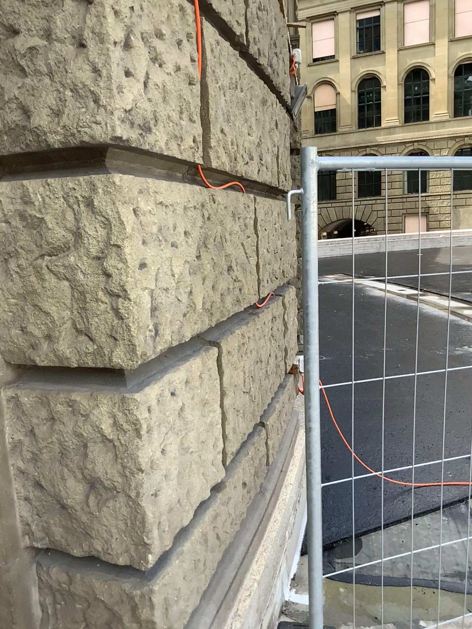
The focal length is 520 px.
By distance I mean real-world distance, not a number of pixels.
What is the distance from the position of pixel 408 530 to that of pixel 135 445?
84.5 inches

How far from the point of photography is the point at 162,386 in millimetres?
1363

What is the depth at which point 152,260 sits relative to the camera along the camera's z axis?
1299 mm

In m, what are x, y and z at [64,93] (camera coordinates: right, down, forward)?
(-0.38, -0.48, 1.15)

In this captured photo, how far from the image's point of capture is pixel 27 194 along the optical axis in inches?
47.9

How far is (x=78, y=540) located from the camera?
4.46ft

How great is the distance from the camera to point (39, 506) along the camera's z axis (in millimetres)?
1378

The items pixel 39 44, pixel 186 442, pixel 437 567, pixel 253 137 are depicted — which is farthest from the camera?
pixel 437 567

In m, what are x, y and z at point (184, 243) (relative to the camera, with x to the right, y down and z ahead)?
(-0.15, -0.20, 1.49)

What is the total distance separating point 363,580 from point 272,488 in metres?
0.79

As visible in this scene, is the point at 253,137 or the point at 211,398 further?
the point at 253,137

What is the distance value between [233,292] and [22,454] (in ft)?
3.01

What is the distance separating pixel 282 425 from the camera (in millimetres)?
2805

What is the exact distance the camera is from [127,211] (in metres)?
1.19

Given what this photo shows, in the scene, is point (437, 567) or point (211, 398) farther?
point (437, 567)

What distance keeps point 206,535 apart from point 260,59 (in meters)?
2.01

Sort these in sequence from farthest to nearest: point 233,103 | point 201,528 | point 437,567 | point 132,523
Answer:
point 437,567, point 233,103, point 201,528, point 132,523

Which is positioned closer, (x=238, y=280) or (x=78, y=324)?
(x=78, y=324)

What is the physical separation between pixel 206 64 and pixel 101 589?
60.6 inches

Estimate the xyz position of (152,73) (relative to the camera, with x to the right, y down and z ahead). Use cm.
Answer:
(-21, -59, 129)

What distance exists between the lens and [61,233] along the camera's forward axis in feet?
3.97

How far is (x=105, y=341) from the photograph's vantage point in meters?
1.22

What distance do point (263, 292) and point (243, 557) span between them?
1117 mm
